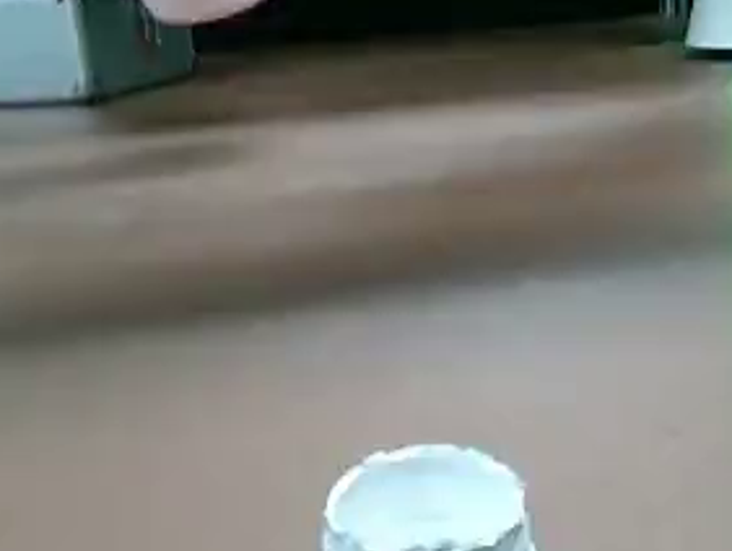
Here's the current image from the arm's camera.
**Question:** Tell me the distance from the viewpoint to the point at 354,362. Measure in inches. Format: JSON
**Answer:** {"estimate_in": 13.6}

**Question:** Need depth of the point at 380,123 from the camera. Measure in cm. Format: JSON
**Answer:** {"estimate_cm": 83.4}

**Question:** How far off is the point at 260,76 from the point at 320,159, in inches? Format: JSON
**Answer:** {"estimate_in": 22.4}

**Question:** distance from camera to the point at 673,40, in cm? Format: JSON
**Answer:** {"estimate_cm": 125.8}

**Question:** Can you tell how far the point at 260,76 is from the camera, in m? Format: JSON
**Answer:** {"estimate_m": 1.245}

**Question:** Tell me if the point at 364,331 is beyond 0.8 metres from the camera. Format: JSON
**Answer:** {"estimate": false}

